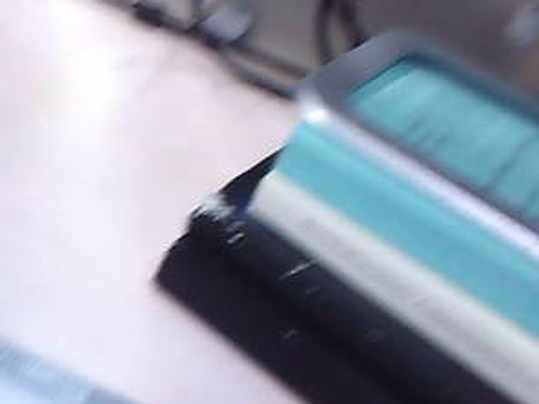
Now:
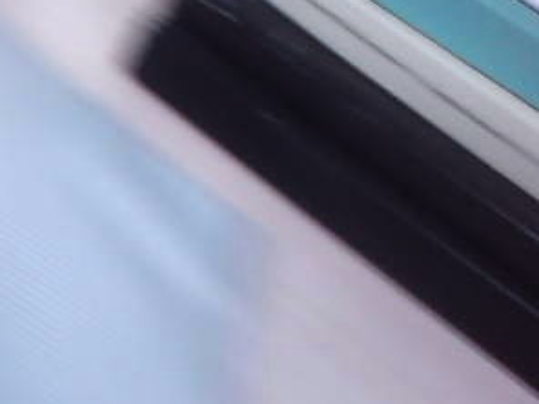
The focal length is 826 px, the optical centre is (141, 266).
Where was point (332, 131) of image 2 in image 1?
[333, 346]
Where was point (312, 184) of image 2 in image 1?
[317, 394]
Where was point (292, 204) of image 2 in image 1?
out of view
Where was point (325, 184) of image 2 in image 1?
[329, 394]
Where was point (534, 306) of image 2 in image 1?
out of view
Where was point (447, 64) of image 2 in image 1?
[435, 287]
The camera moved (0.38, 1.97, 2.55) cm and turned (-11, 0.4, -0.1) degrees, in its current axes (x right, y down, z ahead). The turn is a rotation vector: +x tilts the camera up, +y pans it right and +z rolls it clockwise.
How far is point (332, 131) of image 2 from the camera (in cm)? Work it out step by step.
Match in image 1: (333, 346)
Lens distortion: small
Without the rotation = (333, 346) rotated by (11, -0.4, 0.1) degrees = (327, 187)
Shift in y = 187 - 131 = 56 px
Pixels from centre = 187 - 266 = -79 px
Depth = (focal length * move down - pixels from centre * move ahead) / shift = (826 * 1.97 - (-79) * 2.55) / 56 = (1627.22 - (-201.45)) / 56 = 1828.67 / 56 = 32.7 cm
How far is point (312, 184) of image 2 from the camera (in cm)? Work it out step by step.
Match in image 1: (317, 394)
Lens distortion: small
Without the rotation = (317, 394) rotated by (11, -0.4, 0.1) degrees = (309, 235)
Shift in y = 235 - 184 = 51 px
Pixels from centre = 235 - 266 = -31 px
Depth = (focal length * move down - pixels from centre * move ahead) / shift = (826 * 1.97 - (-31) * 2.55) / 51 = (1627.22 - (-79.05)) / 51 = 1706.27 / 51 = 33.5 cm
